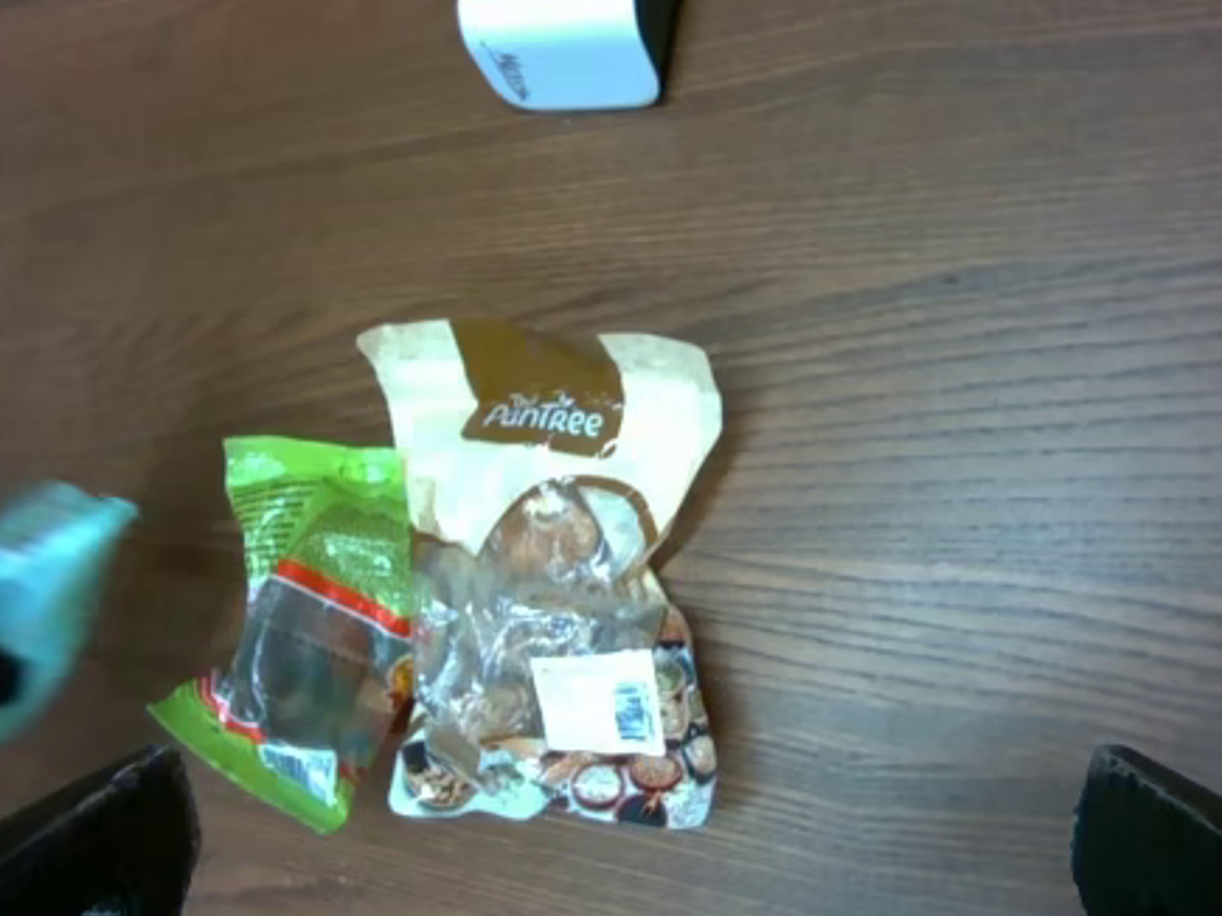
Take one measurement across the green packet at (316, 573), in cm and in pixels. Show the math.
True size ~ 16.4 cm
Opposite edges: (253, 794), (353, 449)
Size in pixels = sqrt((353 - 253)**2 + (794 - 449)**2) = 359 px
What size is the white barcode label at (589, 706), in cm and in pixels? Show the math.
True size ~ 4.5 cm
Opposite edges: (544, 711), (656, 701)
Size in pixels = sqrt((656 - 544)**2 + (711 - 701)**2) = 112 px
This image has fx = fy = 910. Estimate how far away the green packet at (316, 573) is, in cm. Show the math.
Distance from the camera = focal length * true size / size in pixels = 910 * 16.4 / 359 = 41.6 cm
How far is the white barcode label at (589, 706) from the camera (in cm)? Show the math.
Distance from the camera = focal length * true size / size in pixels = 910 * 4.5 / 112 = 36.6 cm
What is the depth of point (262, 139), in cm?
53.9
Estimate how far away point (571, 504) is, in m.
0.377
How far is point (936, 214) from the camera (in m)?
0.374
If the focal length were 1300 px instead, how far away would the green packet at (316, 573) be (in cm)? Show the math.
Distance from the camera = focal length * true size / size in pixels = 1300 * 16.4 / 359 = 59.4 cm
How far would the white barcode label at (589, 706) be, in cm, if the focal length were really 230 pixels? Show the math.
Distance from the camera = focal length * true size / size in pixels = 230 * 4.5 / 112 = 9.2 cm
